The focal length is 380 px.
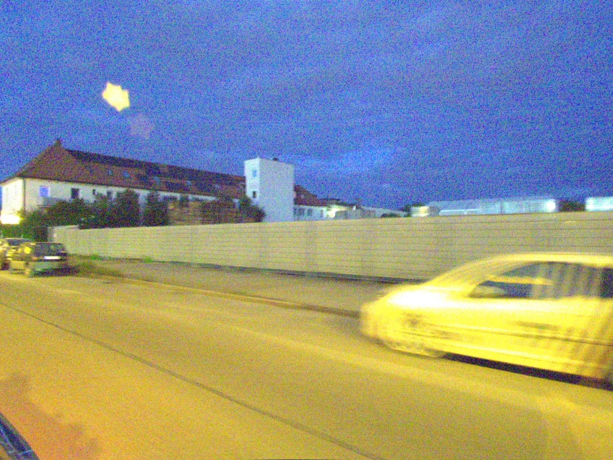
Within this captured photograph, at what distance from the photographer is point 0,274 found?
1729 centimetres

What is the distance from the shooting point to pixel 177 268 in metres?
19.2

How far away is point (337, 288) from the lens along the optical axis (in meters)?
11.7

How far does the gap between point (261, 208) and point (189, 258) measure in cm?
4180

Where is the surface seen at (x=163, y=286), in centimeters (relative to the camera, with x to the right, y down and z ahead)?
(-471, 181, 1248)

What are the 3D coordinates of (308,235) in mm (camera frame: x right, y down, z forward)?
(87, 206, 14360)

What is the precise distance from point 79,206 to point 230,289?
3700cm

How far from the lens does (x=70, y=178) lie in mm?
42653

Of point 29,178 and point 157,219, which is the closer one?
point 29,178

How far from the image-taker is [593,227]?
9094mm

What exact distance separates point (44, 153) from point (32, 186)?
707 cm

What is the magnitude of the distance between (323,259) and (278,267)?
7.61ft

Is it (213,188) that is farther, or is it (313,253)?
(213,188)

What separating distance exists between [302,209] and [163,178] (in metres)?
27.7

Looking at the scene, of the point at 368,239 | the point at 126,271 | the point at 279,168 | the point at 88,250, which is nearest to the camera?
the point at 368,239

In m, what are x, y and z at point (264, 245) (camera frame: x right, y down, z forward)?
(-1.77, 0.63, 16.05)

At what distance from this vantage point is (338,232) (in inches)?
537

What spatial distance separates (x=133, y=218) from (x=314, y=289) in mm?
39507

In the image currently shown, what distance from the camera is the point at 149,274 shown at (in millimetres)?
16241

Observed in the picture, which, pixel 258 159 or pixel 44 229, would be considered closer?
pixel 44 229

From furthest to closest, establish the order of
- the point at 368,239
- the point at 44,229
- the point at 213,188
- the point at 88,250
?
the point at 213,188
the point at 44,229
the point at 88,250
the point at 368,239

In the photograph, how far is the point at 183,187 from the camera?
5472cm

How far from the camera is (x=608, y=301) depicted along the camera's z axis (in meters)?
3.91
